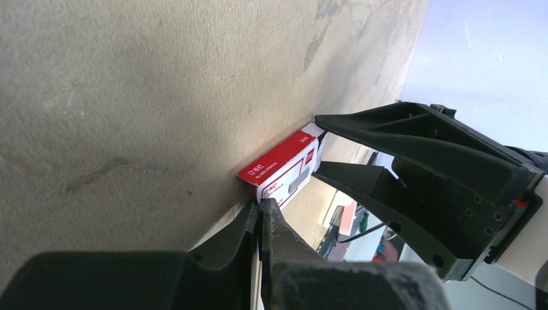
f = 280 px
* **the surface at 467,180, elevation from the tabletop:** 4.1 in.
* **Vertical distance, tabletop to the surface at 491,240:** 5.0 in.
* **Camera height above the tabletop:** 2.7 in.
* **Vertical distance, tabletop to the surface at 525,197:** 5.2 in.
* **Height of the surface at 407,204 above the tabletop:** 3.3 in.
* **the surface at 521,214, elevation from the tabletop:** 5.3 in.
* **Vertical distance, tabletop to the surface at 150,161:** 0.0 in.
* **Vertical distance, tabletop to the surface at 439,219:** 4.1 in.
